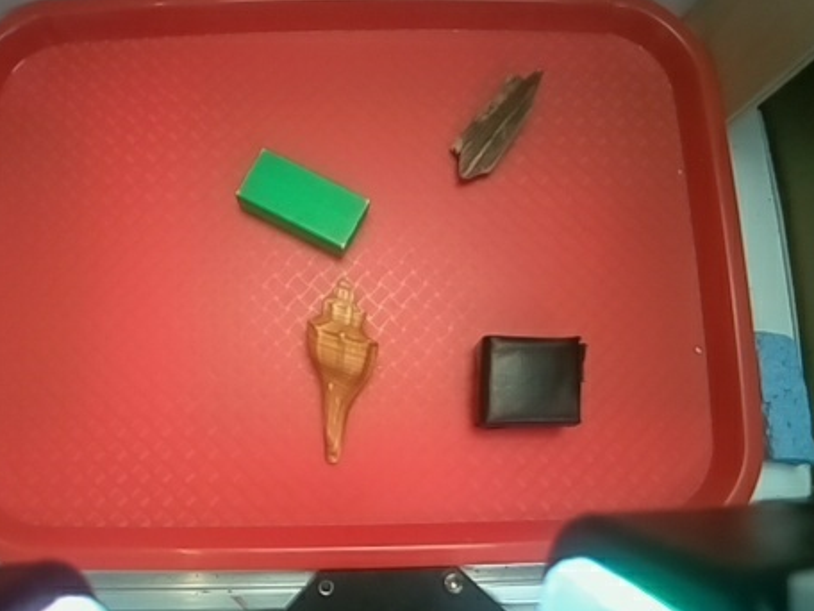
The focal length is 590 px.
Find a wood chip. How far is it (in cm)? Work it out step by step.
Position in the image: (497, 124)
Edge pixels: (459, 177), (535, 71)
Apparent size = sqrt((535 - 459)^2 + (177 - 71)^2) = 130 px
Physical size ≈ 7.0 cm
Depth = focal length * physical size / apparent size = 590 * 7.0 / 130 = 31.8 cm
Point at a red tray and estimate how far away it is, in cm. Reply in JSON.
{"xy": [327, 536], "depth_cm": 28.3}
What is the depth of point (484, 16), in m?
0.31
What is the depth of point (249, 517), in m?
0.29
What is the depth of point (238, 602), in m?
0.29
